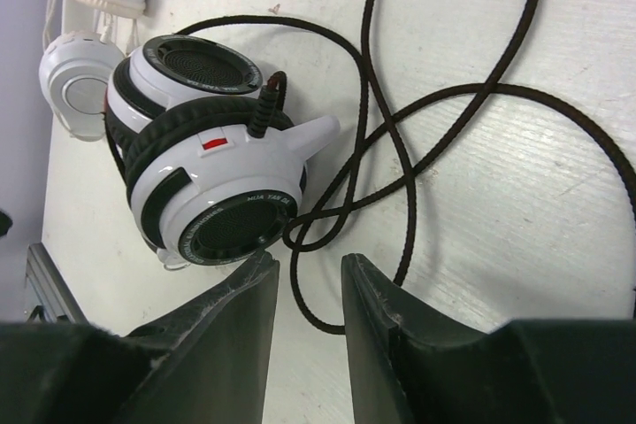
If the headset near column 215, row 152 were moved across to the opposite side of the gripper, which way would it go in the image, right or left?
right

Going to the headset near column 215, row 152 and then back again, does the gripper move leftward first, in the camera's view?
yes

